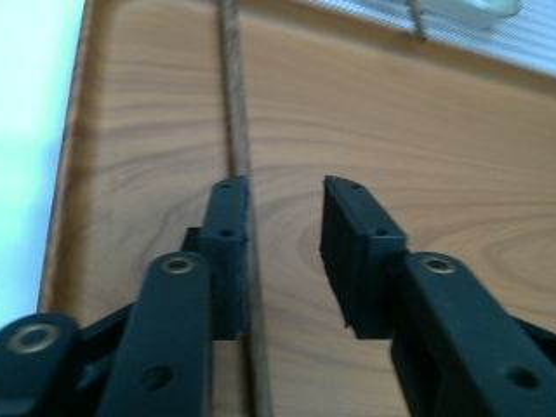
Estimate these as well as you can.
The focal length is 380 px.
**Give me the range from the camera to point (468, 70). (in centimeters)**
around 22.7 centimeters

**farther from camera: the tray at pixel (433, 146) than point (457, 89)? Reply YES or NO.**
NO

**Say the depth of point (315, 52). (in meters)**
around 0.180 meters

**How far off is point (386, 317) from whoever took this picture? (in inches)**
around 2.9 inches

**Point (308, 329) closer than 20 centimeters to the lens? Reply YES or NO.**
YES

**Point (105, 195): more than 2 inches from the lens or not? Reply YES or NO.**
YES

